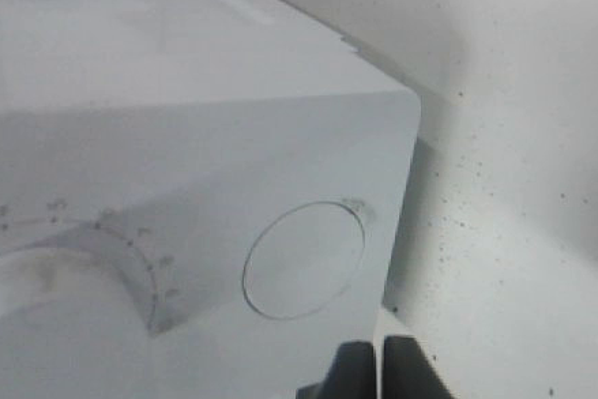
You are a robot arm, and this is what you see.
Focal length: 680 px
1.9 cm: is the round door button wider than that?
yes
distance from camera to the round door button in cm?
16.7 cm
